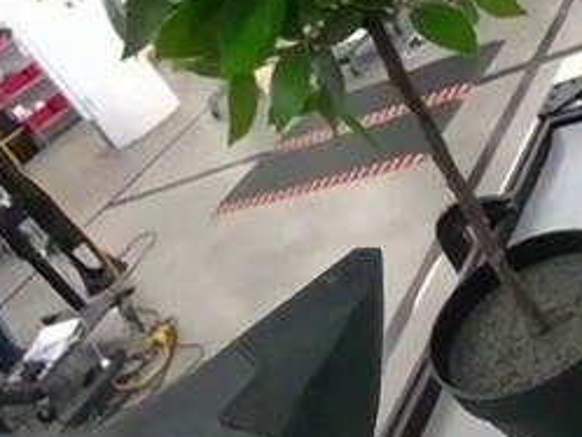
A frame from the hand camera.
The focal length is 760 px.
measured depth of the spot at pixel (10, 223) - 3.6 meters
the spot at pixel (148, 297) depth estimate - 3.7 meters
lens-to-spot at pixel (545, 127) distance - 0.7 meters
d(the spot at pixel (89, 403), the spot at pixel (466, 143)) - 1.7 meters
